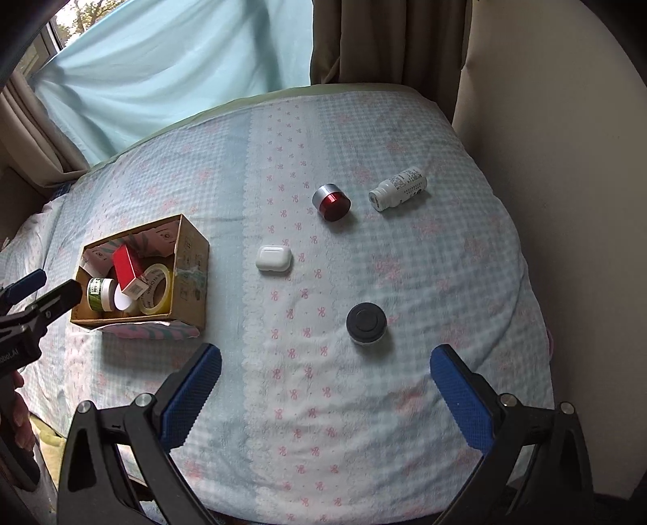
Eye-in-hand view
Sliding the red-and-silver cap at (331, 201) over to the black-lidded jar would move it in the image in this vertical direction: down.
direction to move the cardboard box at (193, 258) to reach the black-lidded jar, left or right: right
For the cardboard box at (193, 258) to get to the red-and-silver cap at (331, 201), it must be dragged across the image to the right.
